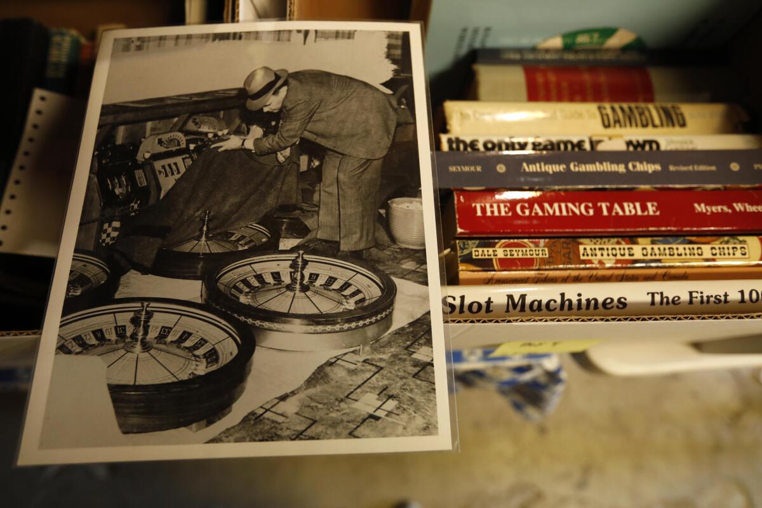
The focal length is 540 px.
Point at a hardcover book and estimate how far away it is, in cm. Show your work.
Pixel: (590, 119)
Endpoints: (446, 117), (748, 119)
Apparent size = √((748 − 446)² + (119 − 117)²) = 302 px
True size ≈ 21.8 cm
Distance = focal length × true size / apparent size = 540 × 21.8 / 302 = 39.0 cm
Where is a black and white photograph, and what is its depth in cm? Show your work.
Pixel: (247, 253)
Endpoints: (171, 457), (329, 24)
Apparent size = √((329 − 171)² + (457 − 24)²) = 461 px
True size ≈ 27.4 cm
Distance = focal length × true size / apparent size = 540 × 27.4 / 461 = 32.1 cm
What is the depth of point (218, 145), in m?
0.34
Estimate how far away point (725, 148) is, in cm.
37.3
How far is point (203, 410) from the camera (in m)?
0.29
